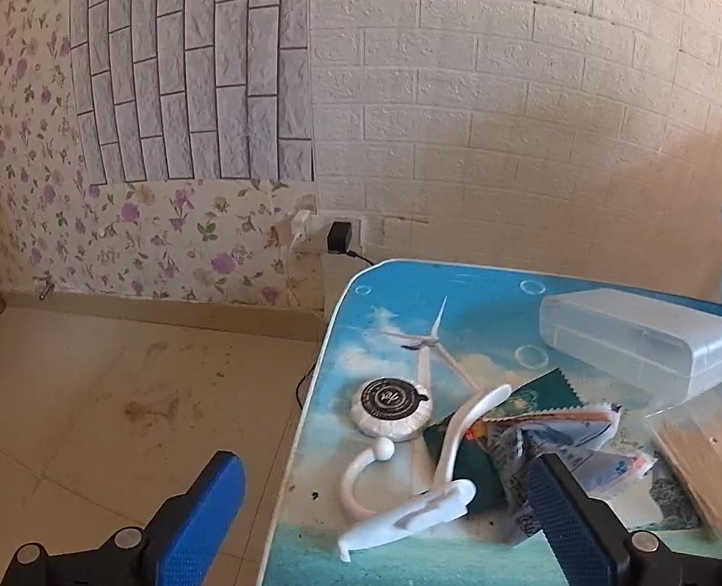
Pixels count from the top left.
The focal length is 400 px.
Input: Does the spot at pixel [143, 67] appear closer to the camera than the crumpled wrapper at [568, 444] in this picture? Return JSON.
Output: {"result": false}
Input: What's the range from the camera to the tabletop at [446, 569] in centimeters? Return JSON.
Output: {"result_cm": 11.7}
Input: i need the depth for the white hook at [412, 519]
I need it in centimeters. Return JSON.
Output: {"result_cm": 12.1}
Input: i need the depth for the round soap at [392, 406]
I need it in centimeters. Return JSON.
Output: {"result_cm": 17.8}
